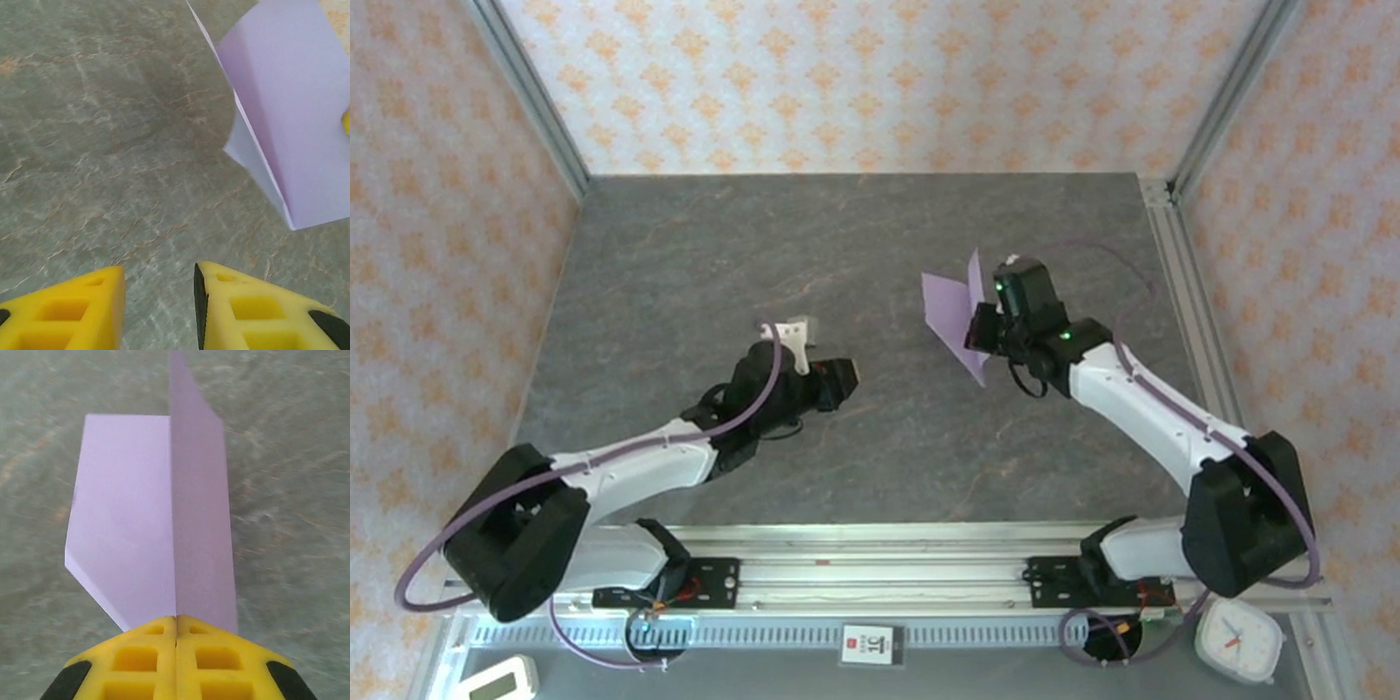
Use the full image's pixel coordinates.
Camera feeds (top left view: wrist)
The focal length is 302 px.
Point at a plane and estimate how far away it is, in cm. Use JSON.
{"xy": [298, 120], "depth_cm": 23.6}
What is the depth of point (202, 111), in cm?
35.7
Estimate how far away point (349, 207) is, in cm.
22.1
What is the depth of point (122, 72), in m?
0.29
